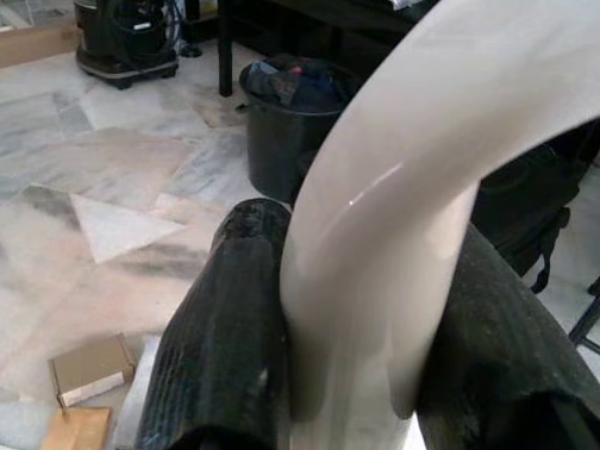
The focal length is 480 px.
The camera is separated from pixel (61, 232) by 99 cm.
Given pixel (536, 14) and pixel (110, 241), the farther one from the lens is pixel (110, 241).
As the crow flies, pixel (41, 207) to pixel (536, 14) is 115 cm.
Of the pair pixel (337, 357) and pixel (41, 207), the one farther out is pixel (41, 207).
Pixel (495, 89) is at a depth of 6 cm.
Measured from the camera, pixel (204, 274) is 7 cm away.
